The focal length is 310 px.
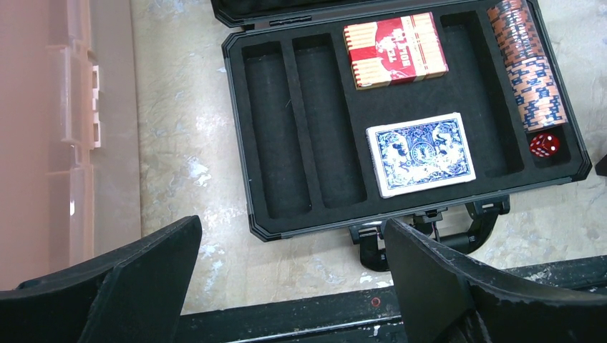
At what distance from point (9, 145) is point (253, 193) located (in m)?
0.17

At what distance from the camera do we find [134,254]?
94 millimetres

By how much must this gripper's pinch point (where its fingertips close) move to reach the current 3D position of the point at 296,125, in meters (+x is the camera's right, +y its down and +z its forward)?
(-0.003, -0.070, 0.147)

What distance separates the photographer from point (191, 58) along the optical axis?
0.36 metres

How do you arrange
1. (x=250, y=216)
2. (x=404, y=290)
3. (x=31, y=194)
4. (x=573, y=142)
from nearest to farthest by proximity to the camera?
(x=404, y=290), (x=31, y=194), (x=250, y=216), (x=573, y=142)

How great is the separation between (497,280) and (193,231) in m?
0.12

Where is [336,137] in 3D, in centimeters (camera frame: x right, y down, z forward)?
(2.9, -3.6, 31.4)

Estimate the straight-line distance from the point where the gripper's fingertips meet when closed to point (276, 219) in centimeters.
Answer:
13.6

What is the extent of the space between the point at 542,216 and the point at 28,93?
1.576 feet

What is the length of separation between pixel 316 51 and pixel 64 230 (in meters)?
0.27

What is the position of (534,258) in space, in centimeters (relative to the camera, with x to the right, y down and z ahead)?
(24.9, 9.4, 33.5)

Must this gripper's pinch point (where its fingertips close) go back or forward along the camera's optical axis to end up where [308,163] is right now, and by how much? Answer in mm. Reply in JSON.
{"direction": "forward", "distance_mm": 141}

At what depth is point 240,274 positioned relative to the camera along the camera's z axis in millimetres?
325

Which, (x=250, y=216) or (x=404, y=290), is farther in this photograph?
(x=250, y=216)

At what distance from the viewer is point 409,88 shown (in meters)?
0.30

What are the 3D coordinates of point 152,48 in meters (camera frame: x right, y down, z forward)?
(-0.182, -0.146, 0.360)

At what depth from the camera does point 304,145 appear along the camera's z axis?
0.957ft

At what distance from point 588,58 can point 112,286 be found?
1.707 ft

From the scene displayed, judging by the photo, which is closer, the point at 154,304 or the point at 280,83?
the point at 154,304

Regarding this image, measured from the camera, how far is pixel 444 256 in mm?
95

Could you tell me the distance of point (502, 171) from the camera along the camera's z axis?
0.31m

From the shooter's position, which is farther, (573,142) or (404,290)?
(573,142)

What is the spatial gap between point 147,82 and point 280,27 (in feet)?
0.55

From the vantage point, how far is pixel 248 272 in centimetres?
32.5

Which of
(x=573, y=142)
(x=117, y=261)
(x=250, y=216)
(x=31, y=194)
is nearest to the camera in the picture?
(x=117, y=261)

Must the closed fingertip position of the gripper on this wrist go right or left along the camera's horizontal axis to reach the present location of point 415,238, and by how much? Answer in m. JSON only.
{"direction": "right", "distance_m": 0.047}

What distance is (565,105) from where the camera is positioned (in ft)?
1.01
